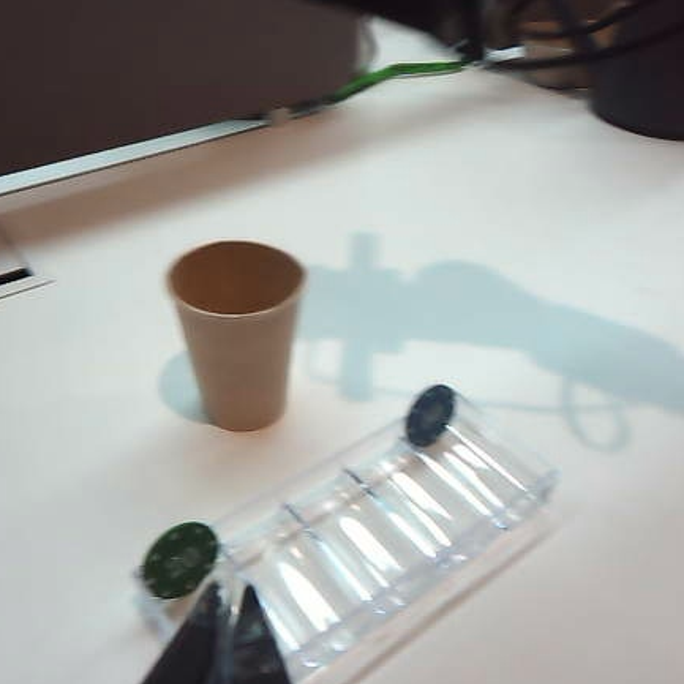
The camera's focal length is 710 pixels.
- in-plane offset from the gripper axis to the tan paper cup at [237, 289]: 0.03 m to the left; 0.11 m down
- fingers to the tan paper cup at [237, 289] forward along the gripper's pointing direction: 0.31 m
